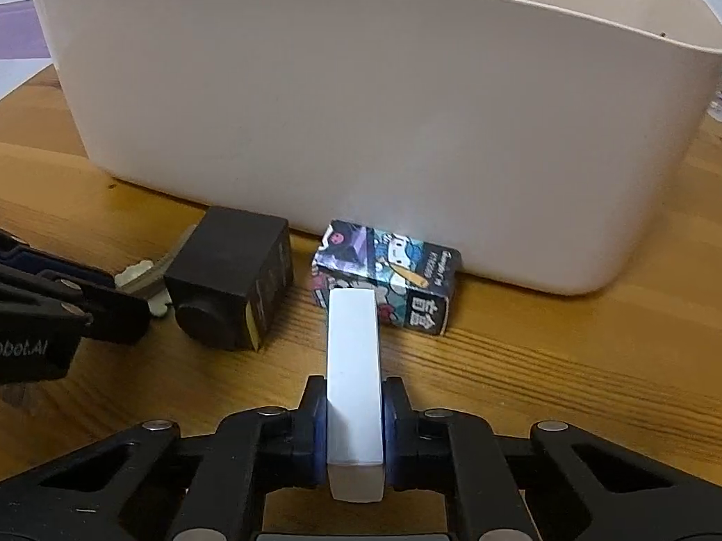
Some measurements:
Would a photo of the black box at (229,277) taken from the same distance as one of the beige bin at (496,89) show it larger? No
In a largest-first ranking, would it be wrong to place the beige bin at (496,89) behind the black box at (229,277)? Yes
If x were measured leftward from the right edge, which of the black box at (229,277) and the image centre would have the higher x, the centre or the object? The object
